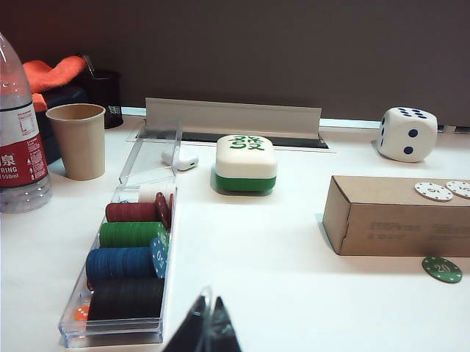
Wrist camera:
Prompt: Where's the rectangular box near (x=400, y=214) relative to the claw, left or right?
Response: right

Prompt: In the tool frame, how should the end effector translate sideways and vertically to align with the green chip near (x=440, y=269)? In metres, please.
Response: right: 0.219 metres and down: 0.179 metres

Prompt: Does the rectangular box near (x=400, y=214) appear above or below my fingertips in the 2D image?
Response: above

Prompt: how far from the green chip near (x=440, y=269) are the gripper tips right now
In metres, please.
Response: 0.346 metres

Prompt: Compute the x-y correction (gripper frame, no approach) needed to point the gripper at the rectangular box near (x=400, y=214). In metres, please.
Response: right: 0.172 metres and down: 0.123 metres

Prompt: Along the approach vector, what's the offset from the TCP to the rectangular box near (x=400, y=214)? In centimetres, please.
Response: 22.2 centimetres

